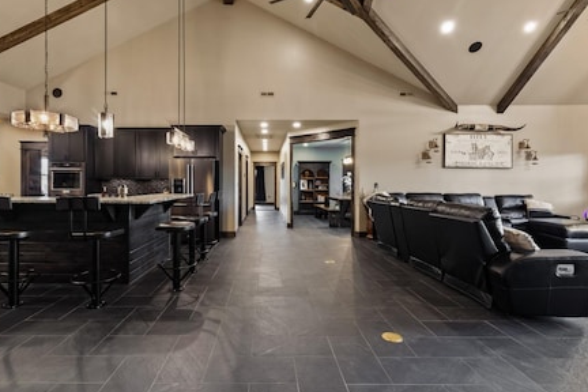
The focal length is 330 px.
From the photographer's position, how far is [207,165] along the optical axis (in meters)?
6.53

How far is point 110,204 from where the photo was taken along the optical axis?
11.3 feet

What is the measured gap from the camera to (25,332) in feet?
7.80

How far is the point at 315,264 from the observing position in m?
4.80

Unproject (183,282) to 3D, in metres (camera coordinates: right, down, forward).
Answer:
(-1.31, 1.00, 3.76)

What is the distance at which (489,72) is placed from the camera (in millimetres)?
6762

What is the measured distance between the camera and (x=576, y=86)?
7364 mm

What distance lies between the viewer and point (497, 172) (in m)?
7.87

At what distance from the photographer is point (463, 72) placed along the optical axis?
6683mm

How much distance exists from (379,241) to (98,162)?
5.95 meters

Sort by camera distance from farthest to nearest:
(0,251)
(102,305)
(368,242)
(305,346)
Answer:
(368,242) → (0,251) → (102,305) → (305,346)

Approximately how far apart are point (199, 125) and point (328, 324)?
522cm

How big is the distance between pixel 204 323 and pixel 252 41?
6.24 metres

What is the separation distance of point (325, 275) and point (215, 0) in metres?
6.33

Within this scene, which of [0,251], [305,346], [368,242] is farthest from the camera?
[368,242]

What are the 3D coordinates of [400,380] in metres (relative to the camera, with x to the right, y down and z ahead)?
(0.62, 1.09, 2.06)

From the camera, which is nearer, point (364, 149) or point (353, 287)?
point (353, 287)

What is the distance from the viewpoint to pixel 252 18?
7076 mm

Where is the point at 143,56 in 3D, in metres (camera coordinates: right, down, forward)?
(-3.29, -3.03, 6.84)

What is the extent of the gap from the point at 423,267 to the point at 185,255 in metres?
3.52

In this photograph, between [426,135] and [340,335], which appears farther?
[426,135]

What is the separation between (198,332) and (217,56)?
20.2ft
